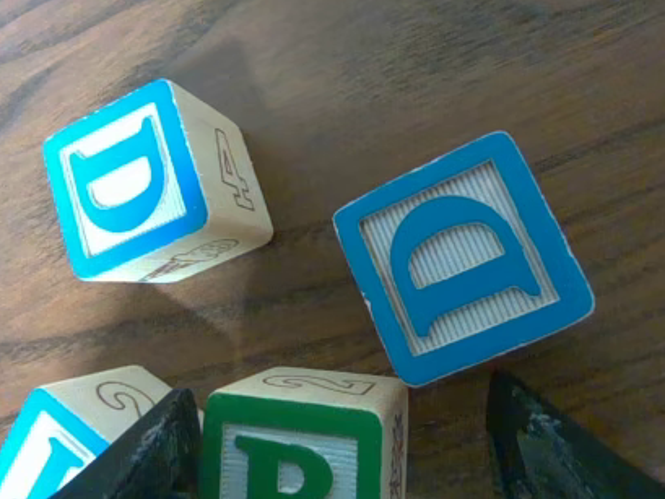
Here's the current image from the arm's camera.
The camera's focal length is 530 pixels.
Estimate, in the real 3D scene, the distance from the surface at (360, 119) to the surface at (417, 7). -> Looks like 27 mm.
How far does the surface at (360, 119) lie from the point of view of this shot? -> 115 mm, roughly.
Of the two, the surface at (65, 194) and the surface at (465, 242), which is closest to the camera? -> The surface at (465, 242) is nearer.
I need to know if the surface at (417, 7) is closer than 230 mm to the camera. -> Yes
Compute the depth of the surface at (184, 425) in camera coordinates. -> It's 88 mm away.
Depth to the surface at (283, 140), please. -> Estimated at 120 mm.
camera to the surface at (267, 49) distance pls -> Looks like 123 mm.
